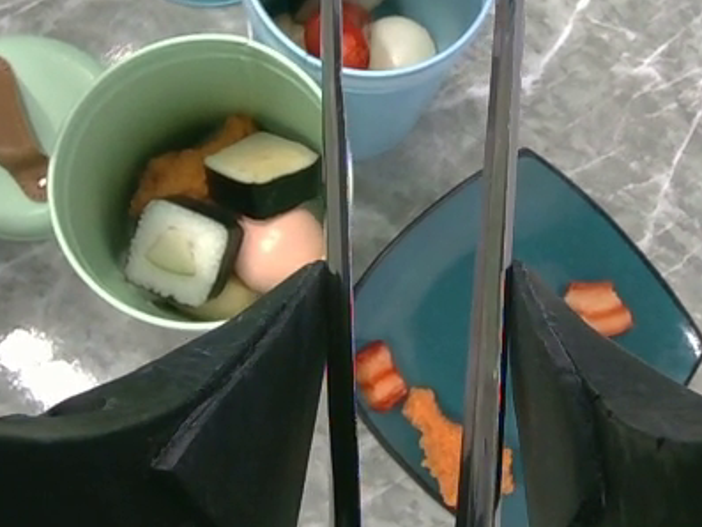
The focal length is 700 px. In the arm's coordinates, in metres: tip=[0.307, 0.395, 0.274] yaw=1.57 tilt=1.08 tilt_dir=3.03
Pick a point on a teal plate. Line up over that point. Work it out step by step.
Teal plate: pixel (414, 294)
Spot straight below the gripper: (345, 310)
Gap right in the image ≈ 0.037 m
Gap up in the image ≈ 0.009 m
Image right, in the arm's axes = (cos(yaw), sin(yaw)) = (cos(1.57), sin(1.57)) = (0.001, 1.000)
Image up, in the arm's axes = (-sin(yaw), cos(yaw)) = (-1.000, 0.001)
Move = gap right × image right + gap up × image up = 0.037 × (0.001, 1.000) + 0.009 × (-1.000, 0.001) = (-0.009, 0.037) m
Target = tip + move = (0.307, 0.395) + (-0.009, 0.037) = (0.298, 0.432) m
Length of the move = √((-0.009)² + 0.037²) = 0.038 m
Lined up already (within 0.02 m)? 0.038 ≥ 0.02, so no
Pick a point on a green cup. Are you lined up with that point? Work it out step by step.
Green cup: pixel (177, 87)
Spot straight below the gripper: (345, 310)
Gap right in the image ≈ -0.079 m
Gap up in the image ≈ 0.088 m
Image right, in the arm's axes = (cos(yaw), sin(yaw)) = (cos(1.57), sin(1.57)) = (0.001, 1.000)
Image up, in the arm's axes = (-sin(yaw), cos(yaw)) = (-1.000, 0.001)
Move = gap right × image right + gap up × image up = -0.079 × (0.001, 1.000) + 0.088 × (-1.000, 0.001) = (-0.088, -0.079) m
Target = tip + move = (0.307, 0.395) + (-0.088, -0.079) = (0.219, 0.316) m
Length of the move = √((-0.088)² + (-0.079)²) = 0.118 m
Lined up (within 0.02 m)? 0.118 ≥ 0.02, so no
